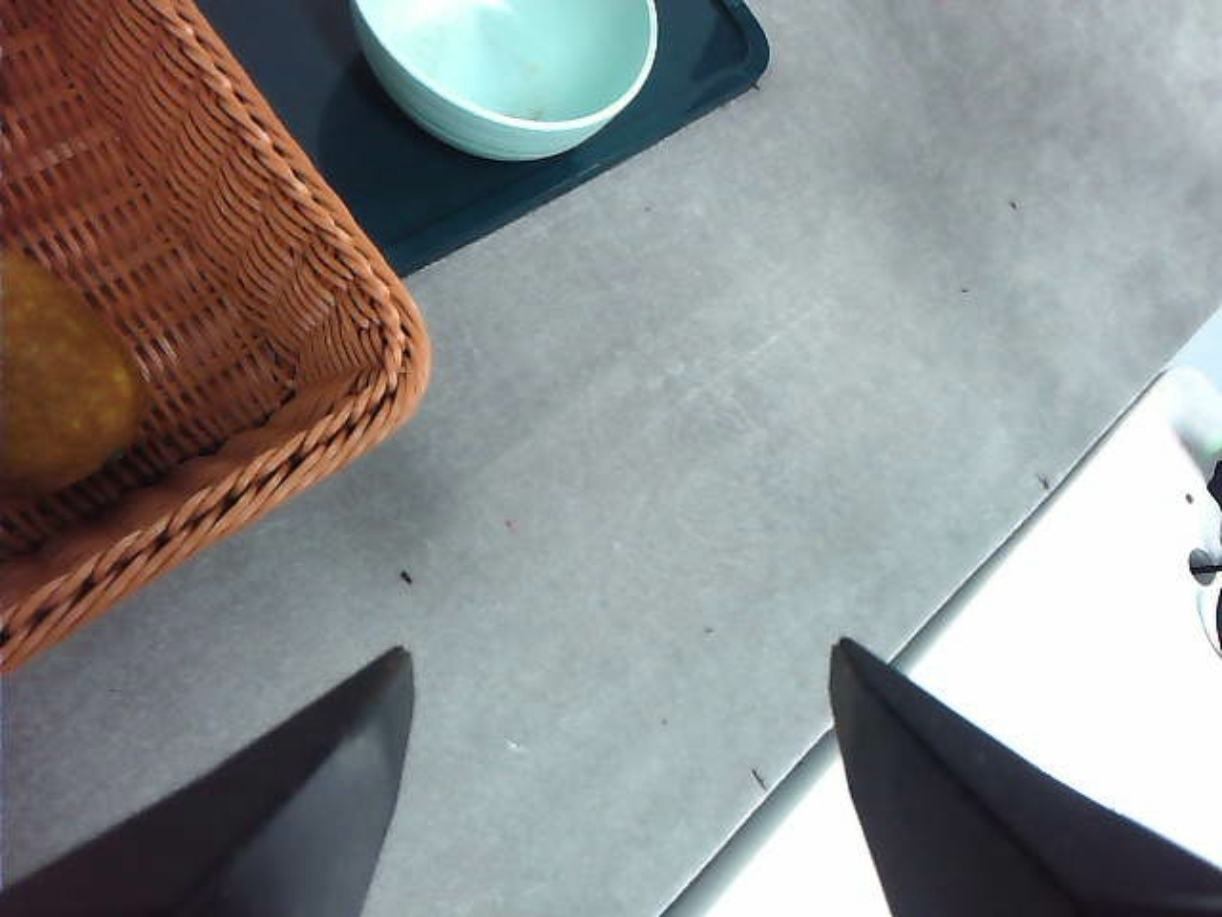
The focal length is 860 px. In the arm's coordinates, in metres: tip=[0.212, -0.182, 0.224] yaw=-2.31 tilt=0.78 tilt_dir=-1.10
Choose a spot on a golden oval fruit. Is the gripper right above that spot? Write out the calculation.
Golden oval fruit: at (56, 383)
Going straight down, the gripper lands at: (442, 740)
Gap right in the image ~ -0.119 m
Gap up in the image ~ 0.089 m
Image right, in the arm's axes = (cos(yaw), sin(yaw)) = (cos(-2.31), sin(-2.31)) = (-0.674, -0.739)
Image up, in the arm's axes = (-sin(yaw), cos(yaw)) = (0.739, -0.674)
Move = gap right * image right + gap up * image up = -0.119 * (-0.674, -0.739) + 0.089 * (0.739, -0.674) = (0.146, 0.028) m
Goal = tip + move = (0.212, -0.182) + (0.146, 0.028) = (0.358, -0.154) m
Distance to move = sqrt(0.146**2 + 0.028**2) = 0.149 m
Lined up (within 0.02 m)? 0.149 >= 0.02, so no
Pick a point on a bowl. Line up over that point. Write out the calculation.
Bowl: at (508, 69)
Going straight down, the gripper lands at: (442, 740)
Gap right in the image ~ 0.007 m
Gap up in the image ~ 0.281 m
Image right, in the arm's axes = (cos(yaw), sin(yaw)) = (cos(-2.31), sin(-2.31)) = (-0.674, -0.739)
Image up, in the arm's axes = (-sin(yaw), cos(yaw)) = (0.739, -0.674)
Move = gap right * image right + gap up * image up = 0.007 * (-0.674, -0.739) + 0.281 * (0.739, -0.674) = (0.203, -0.195) m
Goal = tip + move = (0.212, -0.182) + (0.203, -0.195) = (0.415, -0.377) m
Distance to move = sqrt(0.203**2 + (-0.195)**2) = 0.281 m
Already lined up (within 0.02 m)? 0.281 >= 0.02, so no
